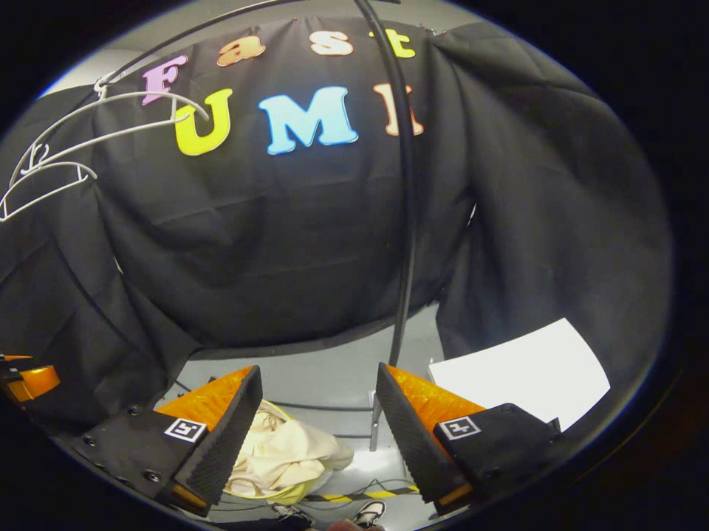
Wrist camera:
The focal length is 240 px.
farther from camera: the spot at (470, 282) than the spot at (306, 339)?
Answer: No.
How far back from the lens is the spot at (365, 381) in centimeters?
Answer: Approximately 101.1 centimeters.
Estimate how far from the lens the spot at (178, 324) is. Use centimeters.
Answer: Approximately 95.4 centimeters.
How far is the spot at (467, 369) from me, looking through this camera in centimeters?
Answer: Estimated at 43.9 centimeters.
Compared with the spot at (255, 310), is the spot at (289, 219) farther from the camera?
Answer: No.
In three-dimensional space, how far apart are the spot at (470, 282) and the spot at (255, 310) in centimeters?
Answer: That's roughly 102.3 centimeters.
